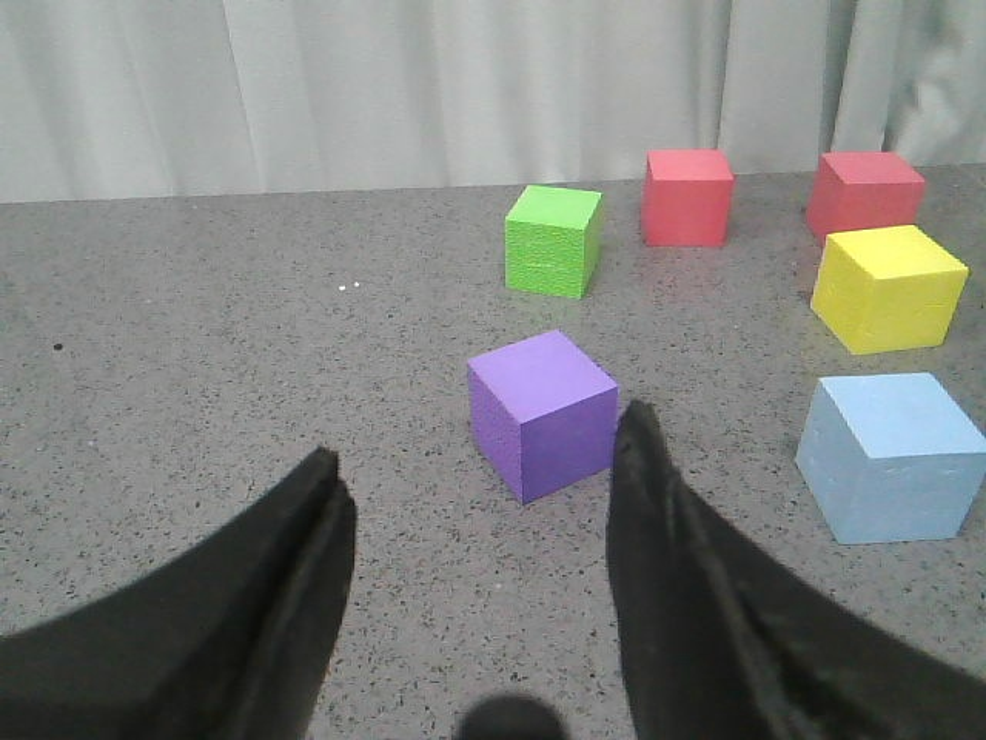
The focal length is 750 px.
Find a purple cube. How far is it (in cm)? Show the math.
Location: (543, 400)
Edge pixels: (516, 344), (575, 479)
Size in the image = sqrt((575 - 516)**2 + (479 - 344)**2) = 147 px
Real size ~ 8.1 cm
Depth = focal length * real size / size in the image = 750 * 8.1 / 147 = 41.3 cm
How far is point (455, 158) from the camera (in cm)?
72.9
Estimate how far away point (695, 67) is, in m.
0.69
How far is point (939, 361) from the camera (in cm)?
49.3
